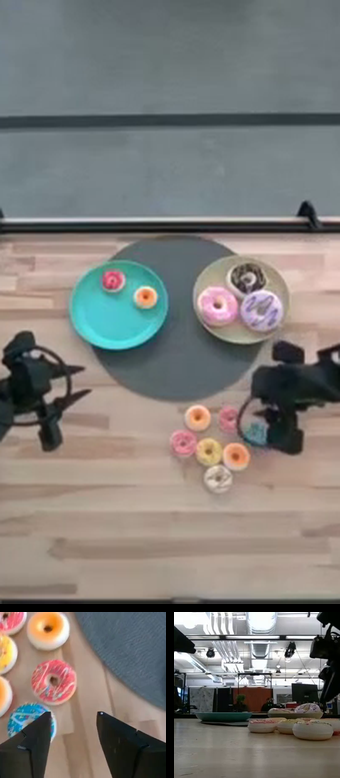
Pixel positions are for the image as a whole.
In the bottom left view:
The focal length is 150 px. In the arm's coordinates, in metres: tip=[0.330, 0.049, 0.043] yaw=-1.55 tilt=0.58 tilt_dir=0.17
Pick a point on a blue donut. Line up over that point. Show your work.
Blue donut: pixel (23, 719)
Going straight down, the gripper lands at: (77, 722)
Gap right in the image ~ -0.053 m
Gap up in the image ~ 0.002 m
Image right, in the arm's axes = (cos(yaw), sin(yaw)) = (cos(-1.55), sin(-1.55)) = (0.021, -1.000)
Image up, in the arm's axes = (-sin(yaw), cos(yaw)) = (1.000, 0.021)
Move = gap right * image right + gap up * image up = -0.053 * (0.021, -1.000) + 0.002 * (1.000, 0.021) = (0.001, 0.053) m
Goal = tip + move = (0.330, 0.049) + (0.001, 0.053) = (0.331, 0.102) m
Distance to move = sqrt(0.001**2 + 0.053**2) = 0.053 m
Lined up before moving (within 0.02 m)? 0.053 >= 0.02, so no
